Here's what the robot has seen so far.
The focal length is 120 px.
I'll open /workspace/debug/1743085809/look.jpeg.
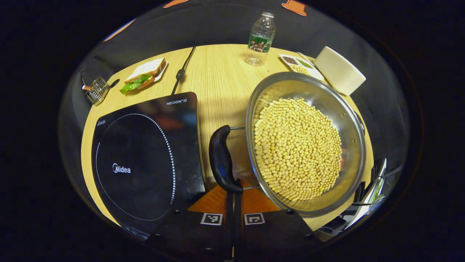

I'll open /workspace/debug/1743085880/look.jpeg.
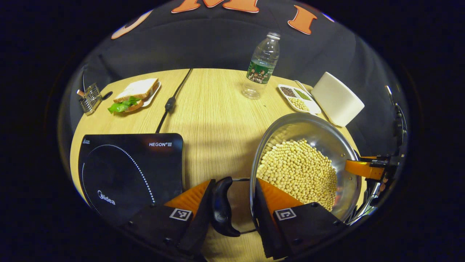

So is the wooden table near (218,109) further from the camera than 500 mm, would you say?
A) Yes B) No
B
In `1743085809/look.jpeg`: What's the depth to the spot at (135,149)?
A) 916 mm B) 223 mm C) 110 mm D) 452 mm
C
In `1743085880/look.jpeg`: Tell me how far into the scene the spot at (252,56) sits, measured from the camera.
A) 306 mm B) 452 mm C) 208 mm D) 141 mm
C
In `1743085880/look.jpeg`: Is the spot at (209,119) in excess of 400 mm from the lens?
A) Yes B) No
B
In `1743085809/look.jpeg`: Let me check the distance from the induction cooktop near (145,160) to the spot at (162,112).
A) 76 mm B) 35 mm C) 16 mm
A
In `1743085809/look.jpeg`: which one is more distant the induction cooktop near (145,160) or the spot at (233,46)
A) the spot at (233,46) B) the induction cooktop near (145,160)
A
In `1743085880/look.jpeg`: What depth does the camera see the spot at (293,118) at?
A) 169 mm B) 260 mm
A
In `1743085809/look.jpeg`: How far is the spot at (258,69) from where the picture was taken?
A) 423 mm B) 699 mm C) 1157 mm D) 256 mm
D
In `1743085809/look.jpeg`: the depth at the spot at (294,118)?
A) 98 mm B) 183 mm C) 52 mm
B
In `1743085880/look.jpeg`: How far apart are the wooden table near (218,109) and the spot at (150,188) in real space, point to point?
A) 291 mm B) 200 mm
B
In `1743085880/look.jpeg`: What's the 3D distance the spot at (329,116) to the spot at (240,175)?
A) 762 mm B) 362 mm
B
